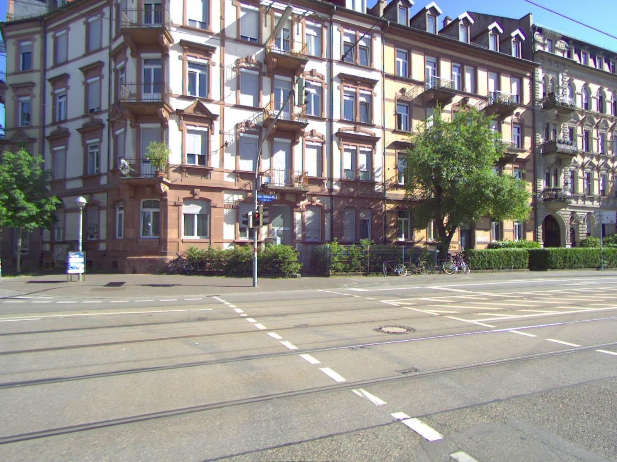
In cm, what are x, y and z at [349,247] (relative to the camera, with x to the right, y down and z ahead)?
(207, 79, 1912)

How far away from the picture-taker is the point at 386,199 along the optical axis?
2545cm

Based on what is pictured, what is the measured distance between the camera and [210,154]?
20.4 metres

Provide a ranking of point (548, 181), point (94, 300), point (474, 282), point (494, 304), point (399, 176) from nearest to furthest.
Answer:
point (494, 304), point (94, 300), point (474, 282), point (399, 176), point (548, 181)

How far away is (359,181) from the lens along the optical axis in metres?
24.4

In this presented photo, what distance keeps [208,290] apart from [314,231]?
35.4 feet

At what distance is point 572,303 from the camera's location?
10182mm

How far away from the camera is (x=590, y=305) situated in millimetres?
9796

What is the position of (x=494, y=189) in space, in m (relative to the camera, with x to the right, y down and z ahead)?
(9.65, -2.08, 19.98)

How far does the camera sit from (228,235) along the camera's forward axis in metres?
20.8

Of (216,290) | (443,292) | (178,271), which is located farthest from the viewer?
(178,271)

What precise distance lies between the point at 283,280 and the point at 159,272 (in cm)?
692

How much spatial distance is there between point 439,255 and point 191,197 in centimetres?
1446

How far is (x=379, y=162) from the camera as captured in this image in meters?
25.2

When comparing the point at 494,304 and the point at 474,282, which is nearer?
the point at 494,304

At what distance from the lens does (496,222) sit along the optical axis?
30.1m

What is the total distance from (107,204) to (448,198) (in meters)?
19.2

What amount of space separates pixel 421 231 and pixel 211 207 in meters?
14.5

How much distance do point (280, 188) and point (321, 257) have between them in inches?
191

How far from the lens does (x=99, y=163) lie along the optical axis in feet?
71.7

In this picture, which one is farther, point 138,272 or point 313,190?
point 313,190

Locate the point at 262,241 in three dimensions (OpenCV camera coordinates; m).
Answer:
(-2.67, 0.57, 21.66)

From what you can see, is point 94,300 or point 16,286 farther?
point 16,286
